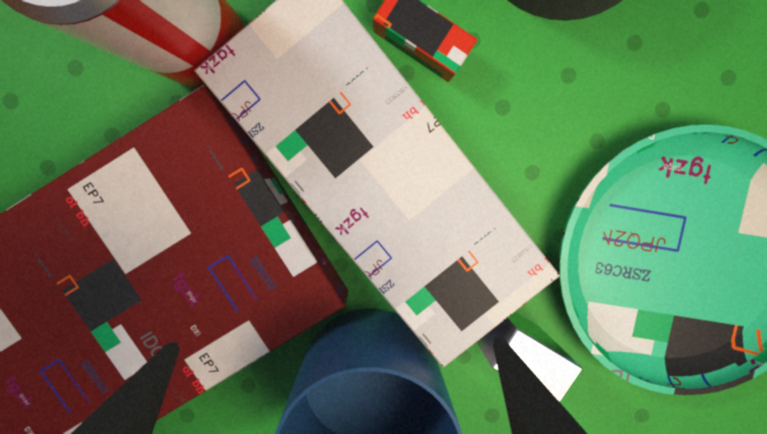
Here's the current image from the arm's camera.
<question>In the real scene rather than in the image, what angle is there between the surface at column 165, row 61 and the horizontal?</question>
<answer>90 deg</answer>
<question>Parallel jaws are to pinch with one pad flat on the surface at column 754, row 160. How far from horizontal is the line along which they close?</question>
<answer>47 deg</answer>
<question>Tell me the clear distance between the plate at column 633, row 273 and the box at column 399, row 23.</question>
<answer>9.8 cm</answer>
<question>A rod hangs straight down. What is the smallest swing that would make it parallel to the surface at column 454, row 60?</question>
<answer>90 deg</answer>
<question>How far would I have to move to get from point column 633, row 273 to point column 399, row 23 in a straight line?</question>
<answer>20.2 cm</answer>
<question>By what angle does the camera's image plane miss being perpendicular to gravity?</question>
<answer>6 deg</answer>
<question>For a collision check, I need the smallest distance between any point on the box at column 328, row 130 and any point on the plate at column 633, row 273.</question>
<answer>1.5 cm</answer>
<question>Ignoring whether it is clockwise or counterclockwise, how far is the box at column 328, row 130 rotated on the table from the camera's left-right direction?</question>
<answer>51 deg</answer>
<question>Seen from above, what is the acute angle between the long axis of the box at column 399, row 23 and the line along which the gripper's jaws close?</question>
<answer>33 deg</answer>
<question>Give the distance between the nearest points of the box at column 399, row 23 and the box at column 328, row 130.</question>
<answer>1.2 cm</answer>
